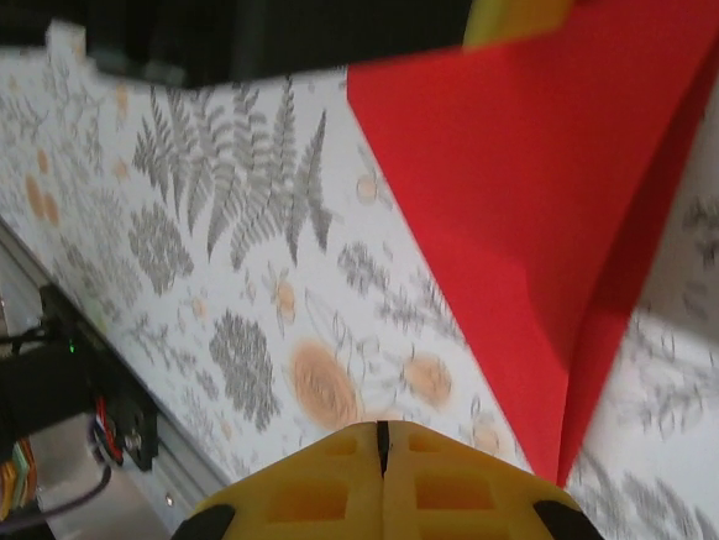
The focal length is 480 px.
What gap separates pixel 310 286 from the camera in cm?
19.1

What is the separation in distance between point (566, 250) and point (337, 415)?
121mm

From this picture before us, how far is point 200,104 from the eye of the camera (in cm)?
21.2

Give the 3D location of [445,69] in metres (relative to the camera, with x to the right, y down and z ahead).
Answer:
(0.023, -0.054, 0.127)

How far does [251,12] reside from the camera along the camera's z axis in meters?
0.066

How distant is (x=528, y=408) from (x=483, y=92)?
0.287 ft

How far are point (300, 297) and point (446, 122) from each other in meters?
0.096

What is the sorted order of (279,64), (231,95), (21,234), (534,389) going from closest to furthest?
(279,64), (534,389), (231,95), (21,234)

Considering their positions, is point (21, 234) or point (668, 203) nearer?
point (668, 203)

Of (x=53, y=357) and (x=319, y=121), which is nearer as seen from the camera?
(x=319, y=121)

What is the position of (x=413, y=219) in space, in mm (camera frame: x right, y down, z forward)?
(17, -16, 148)

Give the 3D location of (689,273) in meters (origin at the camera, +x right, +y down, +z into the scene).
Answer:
(0.071, 0.001, 0.101)

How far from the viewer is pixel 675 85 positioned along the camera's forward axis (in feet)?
0.305

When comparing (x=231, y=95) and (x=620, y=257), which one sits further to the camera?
(x=231, y=95)

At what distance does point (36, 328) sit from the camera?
45.0cm

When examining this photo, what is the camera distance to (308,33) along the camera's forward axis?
0.221ft

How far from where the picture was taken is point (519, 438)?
140 mm

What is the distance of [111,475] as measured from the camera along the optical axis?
47.1 centimetres

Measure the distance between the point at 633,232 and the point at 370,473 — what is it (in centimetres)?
7.9

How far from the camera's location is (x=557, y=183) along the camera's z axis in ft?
0.374

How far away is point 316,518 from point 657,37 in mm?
108

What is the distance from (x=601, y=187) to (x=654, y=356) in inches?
1.63

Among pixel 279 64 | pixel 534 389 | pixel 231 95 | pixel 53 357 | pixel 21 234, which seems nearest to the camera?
pixel 279 64
